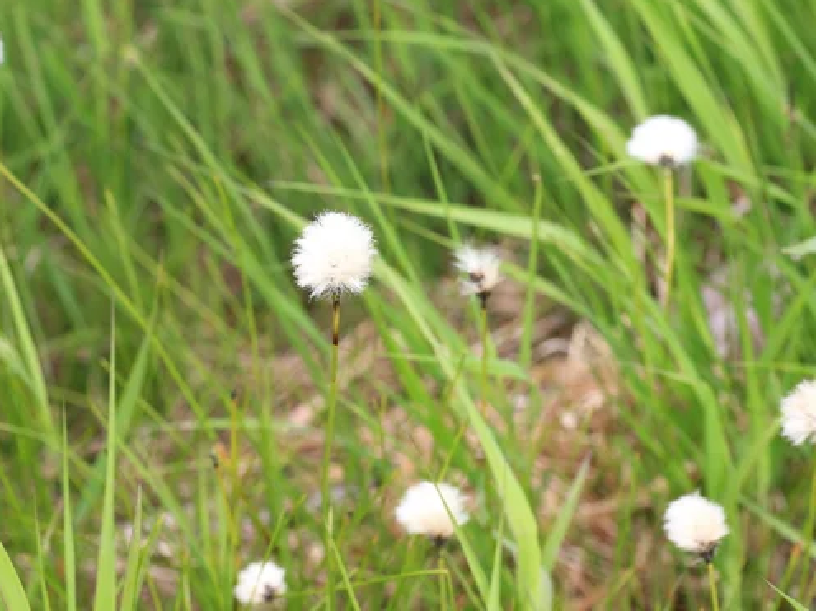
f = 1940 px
How far away does the clump of white fluff at (333, 256) sit from the point where this was shot, in centimeters?
68.7 cm
The surface at (780, 494) — depth, in centimeters?
91.8 cm
farther from camera: the surface at (208, 89) than the surface at (683, 399)?
yep
dist the surface at (208, 89) to the clump of white fluff at (333, 256), in centimeters?
53.2 cm
Range to the surface at (315, 140), in centimeters?
115.9 cm
